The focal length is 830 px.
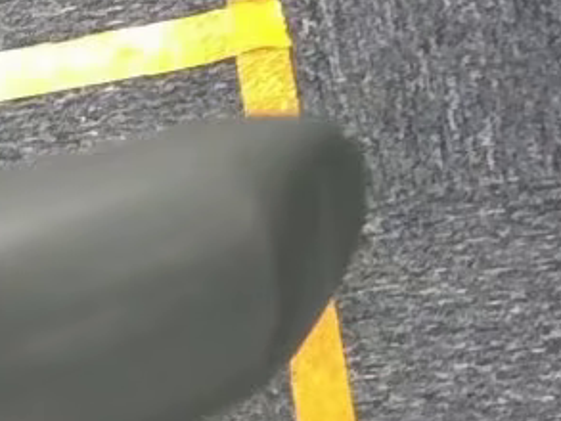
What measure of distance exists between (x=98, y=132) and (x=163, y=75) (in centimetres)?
5.4

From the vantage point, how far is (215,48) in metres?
0.518

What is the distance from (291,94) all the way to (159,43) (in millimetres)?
88

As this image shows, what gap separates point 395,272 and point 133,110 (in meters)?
0.187

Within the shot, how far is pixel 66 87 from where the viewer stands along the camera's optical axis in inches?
19.76

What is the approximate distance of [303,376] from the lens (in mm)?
524

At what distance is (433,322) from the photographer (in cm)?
53.6

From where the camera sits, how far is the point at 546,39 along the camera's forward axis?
0.548m

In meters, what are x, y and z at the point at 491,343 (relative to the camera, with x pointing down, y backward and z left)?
(0.077, -0.541, -0.119)

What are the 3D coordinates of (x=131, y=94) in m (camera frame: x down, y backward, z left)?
(-0.072, -0.510, 0.093)

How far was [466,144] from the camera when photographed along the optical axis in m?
0.540

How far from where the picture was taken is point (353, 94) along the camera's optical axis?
1.741 ft

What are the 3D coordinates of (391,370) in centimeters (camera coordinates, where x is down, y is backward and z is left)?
(9.4, -53.2, -6.2)

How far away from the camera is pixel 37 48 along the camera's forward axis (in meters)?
0.499

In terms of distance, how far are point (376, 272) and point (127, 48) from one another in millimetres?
204

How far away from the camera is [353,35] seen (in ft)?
1.742
